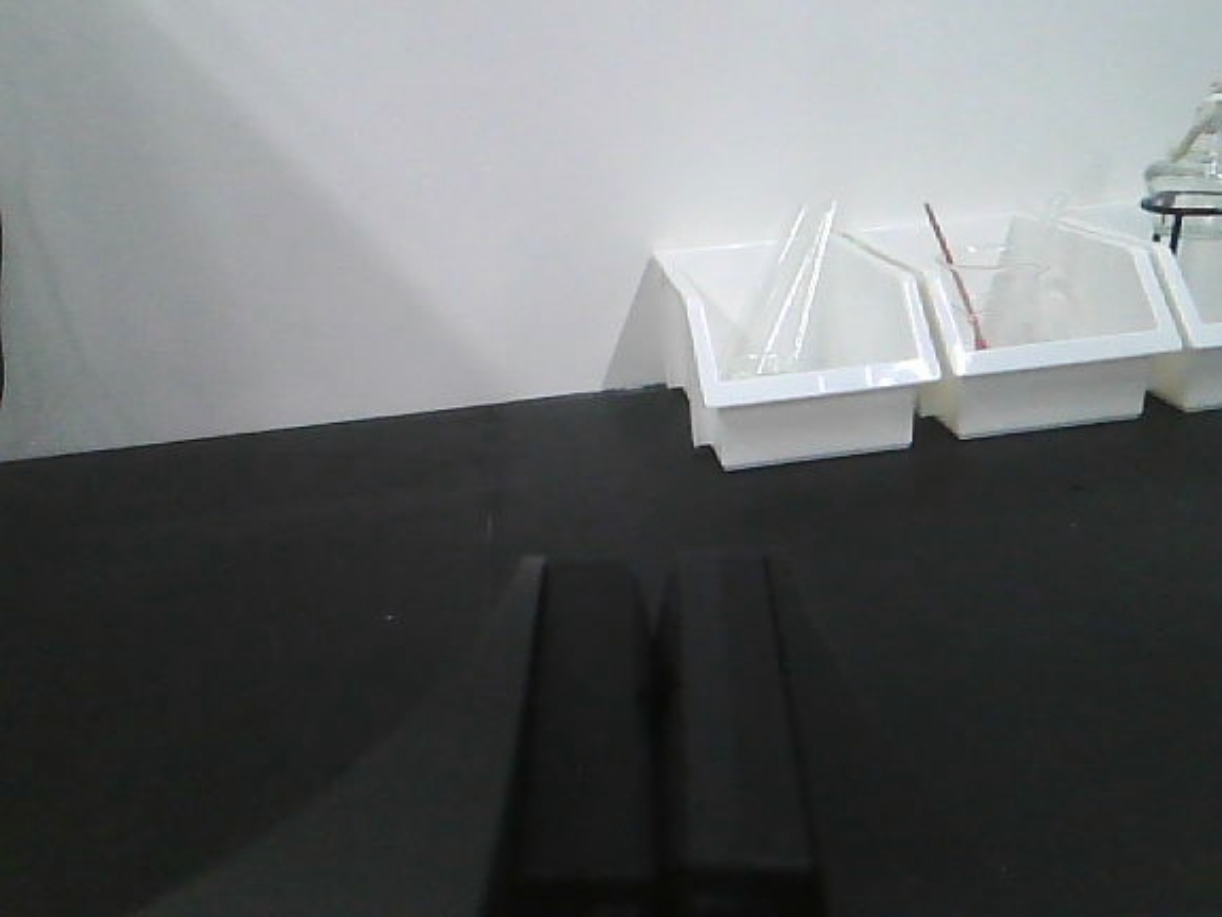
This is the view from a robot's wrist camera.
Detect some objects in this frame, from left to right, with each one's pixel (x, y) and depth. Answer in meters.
white plastic bin: [868, 351]; 0.748 m
clear plastic beaker: [996, 298]; 0.873 m
white plastic bin: [1102, 317]; 0.748 m

